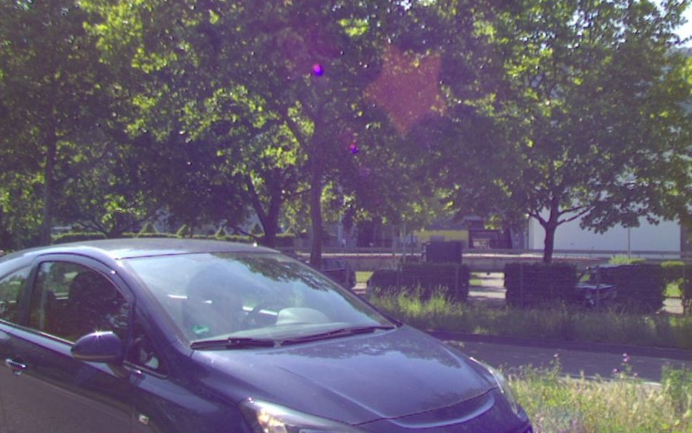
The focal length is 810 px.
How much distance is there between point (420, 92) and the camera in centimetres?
1878

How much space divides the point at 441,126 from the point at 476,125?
2.50ft

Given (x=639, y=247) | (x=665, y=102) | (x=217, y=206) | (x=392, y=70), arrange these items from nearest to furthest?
(x=392, y=70), (x=665, y=102), (x=217, y=206), (x=639, y=247)

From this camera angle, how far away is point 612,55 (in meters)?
24.6

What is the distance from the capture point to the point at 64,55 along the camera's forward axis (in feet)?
108

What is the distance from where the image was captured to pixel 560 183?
91.6 feet

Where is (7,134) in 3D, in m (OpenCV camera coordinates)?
(-10.73, -2.54, 26.58)

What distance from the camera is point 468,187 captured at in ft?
104

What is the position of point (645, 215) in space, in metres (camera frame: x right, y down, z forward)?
(8.94, -0.04, 23.75)

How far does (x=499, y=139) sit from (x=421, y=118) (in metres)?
1.79

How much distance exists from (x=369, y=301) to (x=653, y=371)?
24.2 ft

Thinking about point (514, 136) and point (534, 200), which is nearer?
point (514, 136)

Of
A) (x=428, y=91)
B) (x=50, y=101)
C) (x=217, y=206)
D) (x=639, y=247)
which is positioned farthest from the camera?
(x=639, y=247)

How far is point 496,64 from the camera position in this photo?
54.8 ft

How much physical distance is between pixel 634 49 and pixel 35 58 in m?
22.0

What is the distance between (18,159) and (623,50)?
22221 mm

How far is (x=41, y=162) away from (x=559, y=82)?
19.3 metres

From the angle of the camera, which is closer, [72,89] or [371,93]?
[371,93]

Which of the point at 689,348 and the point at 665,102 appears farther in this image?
the point at 665,102

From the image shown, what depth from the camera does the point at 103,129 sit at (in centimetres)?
2742

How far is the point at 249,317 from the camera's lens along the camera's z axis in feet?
16.6

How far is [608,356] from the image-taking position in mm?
12618

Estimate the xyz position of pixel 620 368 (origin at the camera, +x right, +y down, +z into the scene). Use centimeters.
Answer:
(371, 199, 1076)
